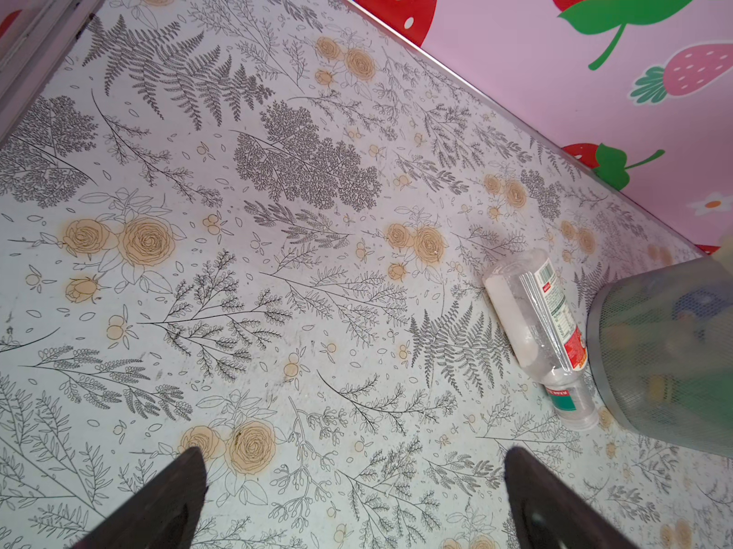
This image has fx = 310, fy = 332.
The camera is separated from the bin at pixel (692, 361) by 339 mm.
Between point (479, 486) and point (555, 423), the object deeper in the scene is point (555, 423).
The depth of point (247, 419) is 253 mm.
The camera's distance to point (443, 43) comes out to 443 mm.
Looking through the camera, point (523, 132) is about 480 mm away.
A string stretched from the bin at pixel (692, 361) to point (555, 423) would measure 153 mm.
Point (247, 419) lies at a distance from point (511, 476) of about 226 mm.
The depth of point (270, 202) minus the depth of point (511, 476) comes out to 213 mm.
